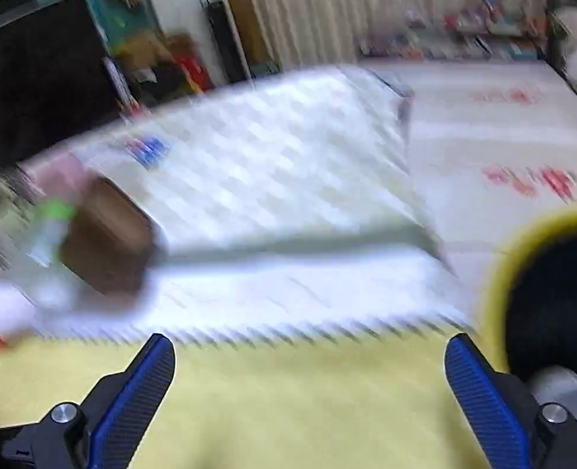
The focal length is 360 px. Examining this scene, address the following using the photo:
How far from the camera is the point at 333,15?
235.0cm

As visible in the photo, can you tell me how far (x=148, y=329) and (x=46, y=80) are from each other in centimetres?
190.4

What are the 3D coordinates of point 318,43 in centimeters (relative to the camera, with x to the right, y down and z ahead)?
(21.8, -148.2, 252.9)

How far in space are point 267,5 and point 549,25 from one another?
2.050m

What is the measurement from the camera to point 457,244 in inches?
33.08

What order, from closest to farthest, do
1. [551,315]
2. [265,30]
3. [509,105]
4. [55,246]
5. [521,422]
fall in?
[521,422] < [55,246] < [551,315] < [509,105] < [265,30]

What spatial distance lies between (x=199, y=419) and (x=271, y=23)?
115.54 inches

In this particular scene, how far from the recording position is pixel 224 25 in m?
2.063

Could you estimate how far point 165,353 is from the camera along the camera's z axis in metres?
0.107

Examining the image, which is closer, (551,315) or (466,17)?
(551,315)

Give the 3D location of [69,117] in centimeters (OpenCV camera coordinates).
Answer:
(-117.3, -62.1, 160.5)

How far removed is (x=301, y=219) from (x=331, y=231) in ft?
0.080

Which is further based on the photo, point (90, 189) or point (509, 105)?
point (509, 105)

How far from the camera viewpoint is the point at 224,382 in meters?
0.158

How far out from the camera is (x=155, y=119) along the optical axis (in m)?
0.408

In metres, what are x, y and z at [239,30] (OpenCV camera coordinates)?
(-0.373, -1.491, 2.341)

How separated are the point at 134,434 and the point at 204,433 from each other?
0.235 ft

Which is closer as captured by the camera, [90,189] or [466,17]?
[90,189]

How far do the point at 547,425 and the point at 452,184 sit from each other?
1.088 metres

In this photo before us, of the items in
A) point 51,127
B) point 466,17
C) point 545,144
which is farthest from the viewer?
point 466,17

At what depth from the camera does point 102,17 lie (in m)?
1.827

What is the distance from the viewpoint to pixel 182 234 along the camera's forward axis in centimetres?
25.5

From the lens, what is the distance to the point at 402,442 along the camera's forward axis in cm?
11.7
